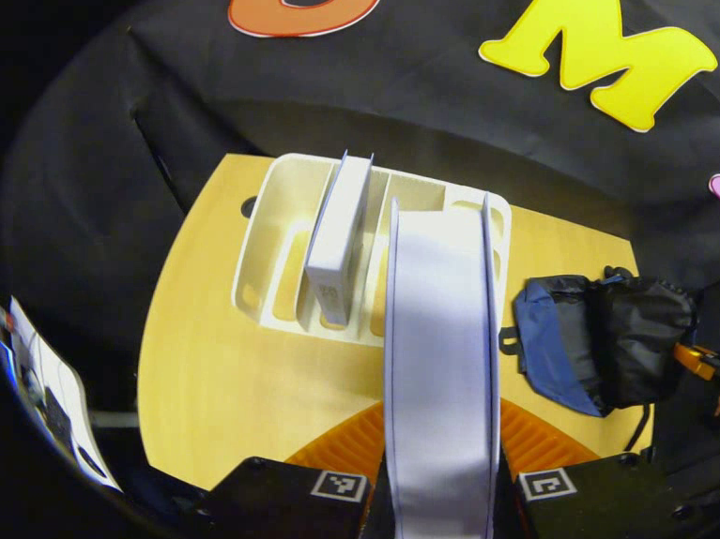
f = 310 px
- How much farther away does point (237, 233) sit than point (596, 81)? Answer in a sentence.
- From the camera, point (237, 233) is more distant than point (596, 81) by 0.291 m.
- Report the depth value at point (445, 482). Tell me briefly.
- The z-distance from the camera to point (445, 482) is 0.077 m.
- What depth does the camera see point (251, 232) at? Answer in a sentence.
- The distance between the camera and point (251, 232) comes out to 0.360 m.
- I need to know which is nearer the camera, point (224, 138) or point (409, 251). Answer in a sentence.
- Of point (224, 138) and point (409, 251), the shallower in depth is point (409, 251).
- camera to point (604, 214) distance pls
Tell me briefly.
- The depth of point (604, 214) is 0.529 m.
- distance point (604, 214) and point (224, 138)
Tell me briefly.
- The estimated distance from point (224, 138) to point (604, 214) is 0.922 m.
